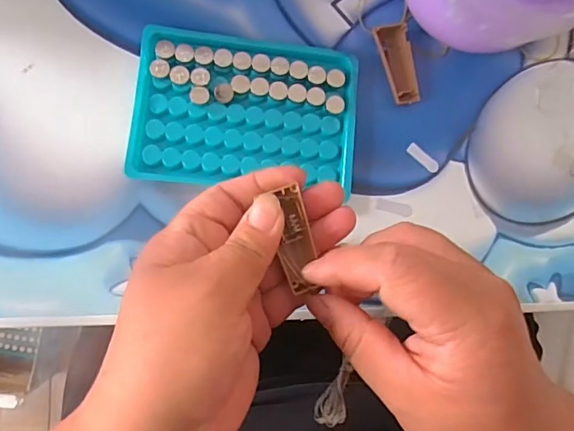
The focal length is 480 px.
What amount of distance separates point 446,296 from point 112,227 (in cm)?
18.4

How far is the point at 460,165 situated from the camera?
0.31 m

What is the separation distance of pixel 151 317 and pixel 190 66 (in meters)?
0.17

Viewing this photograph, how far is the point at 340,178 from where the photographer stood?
0.29m

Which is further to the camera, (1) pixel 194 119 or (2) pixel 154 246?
(1) pixel 194 119

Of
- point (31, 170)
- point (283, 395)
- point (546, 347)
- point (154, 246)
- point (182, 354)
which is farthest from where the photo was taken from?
point (546, 347)

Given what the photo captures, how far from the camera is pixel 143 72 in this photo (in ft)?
0.91

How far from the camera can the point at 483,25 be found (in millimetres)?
263

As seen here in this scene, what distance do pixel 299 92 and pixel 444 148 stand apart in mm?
99

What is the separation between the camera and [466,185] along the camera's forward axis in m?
0.31

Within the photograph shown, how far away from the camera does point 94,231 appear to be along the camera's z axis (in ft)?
0.87

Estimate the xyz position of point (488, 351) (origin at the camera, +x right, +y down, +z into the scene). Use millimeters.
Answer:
(73, 49, 179)

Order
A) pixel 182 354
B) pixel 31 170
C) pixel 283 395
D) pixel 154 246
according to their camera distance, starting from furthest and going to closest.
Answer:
1. pixel 283 395
2. pixel 31 170
3. pixel 154 246
4. pixel 182 354

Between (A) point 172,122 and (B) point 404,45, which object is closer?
(A) point 172,122

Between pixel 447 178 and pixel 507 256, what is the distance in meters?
0.06

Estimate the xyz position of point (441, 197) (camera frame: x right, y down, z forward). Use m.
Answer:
(0.096, -0.011, 0.304)

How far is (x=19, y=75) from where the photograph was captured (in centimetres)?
27.0

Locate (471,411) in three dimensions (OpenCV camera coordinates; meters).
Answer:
(0.070, 0.075, 0.187)

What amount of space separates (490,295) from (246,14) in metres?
0.22

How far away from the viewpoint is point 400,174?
0.30 metres

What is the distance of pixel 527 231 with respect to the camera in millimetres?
308

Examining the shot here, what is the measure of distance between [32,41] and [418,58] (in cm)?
23.9
